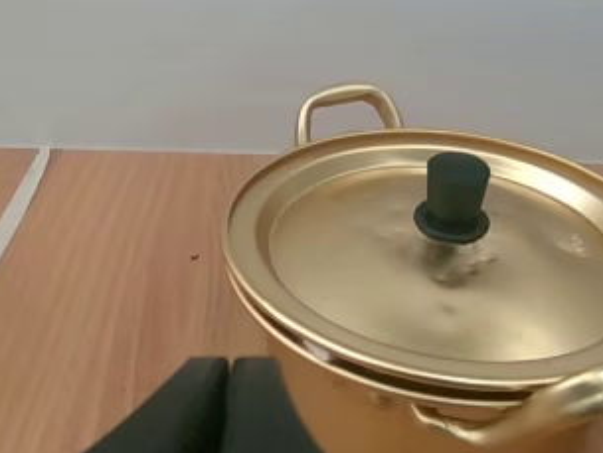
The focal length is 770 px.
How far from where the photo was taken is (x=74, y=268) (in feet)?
1.268

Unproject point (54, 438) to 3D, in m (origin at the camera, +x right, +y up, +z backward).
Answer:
(-0.094, -0.080, -0.295)

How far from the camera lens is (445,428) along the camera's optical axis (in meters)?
0.226

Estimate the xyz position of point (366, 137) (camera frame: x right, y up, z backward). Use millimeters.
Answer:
(30, 41, -350)

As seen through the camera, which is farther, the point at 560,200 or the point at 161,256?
the point at 161,256

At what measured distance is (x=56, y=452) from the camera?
28.9cm

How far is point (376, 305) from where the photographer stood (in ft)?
0.826

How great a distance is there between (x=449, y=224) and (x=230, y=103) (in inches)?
9.24

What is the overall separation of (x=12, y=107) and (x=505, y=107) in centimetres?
30.7

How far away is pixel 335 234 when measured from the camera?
28.7 cm

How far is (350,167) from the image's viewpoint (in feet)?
1.109

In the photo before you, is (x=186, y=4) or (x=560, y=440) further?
(x=186, y=4)

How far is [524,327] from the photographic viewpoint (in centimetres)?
24.5

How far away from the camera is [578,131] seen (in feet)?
1.599

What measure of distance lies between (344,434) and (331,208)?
0.290 ft

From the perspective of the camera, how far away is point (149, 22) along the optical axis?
448mm

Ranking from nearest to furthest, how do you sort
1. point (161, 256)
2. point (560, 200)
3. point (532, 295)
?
point (532, 295), point (560, 200), point (161, 256)

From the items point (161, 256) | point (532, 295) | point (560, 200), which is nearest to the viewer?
point (532, 295)

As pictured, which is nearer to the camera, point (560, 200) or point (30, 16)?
point (560, 200)

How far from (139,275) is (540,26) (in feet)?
0.891

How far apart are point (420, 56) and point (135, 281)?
0.216 metres

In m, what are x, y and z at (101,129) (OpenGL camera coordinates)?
(-0.126, 0.062, -0.486)

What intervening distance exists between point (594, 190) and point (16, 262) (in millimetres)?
277
